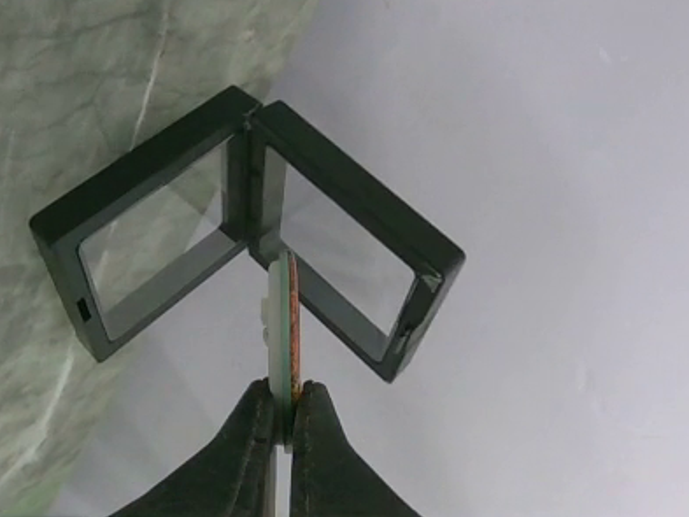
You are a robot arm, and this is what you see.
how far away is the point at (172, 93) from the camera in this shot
17.4 centimetres
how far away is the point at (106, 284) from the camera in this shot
20.6 centimetres
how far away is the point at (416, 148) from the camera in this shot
24.5 centimetres
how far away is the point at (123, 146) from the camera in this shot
17.2 centimetres
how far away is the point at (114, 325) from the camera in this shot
21.5 centimetres
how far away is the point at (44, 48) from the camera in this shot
13.4 centimetres
